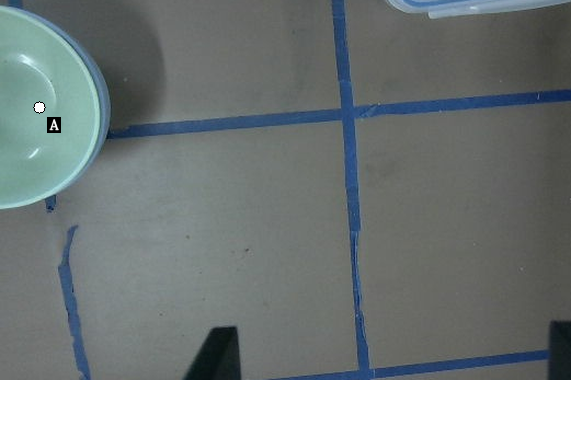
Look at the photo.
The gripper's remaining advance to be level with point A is 9in.
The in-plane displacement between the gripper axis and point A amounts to 10in to the left and 3in up.
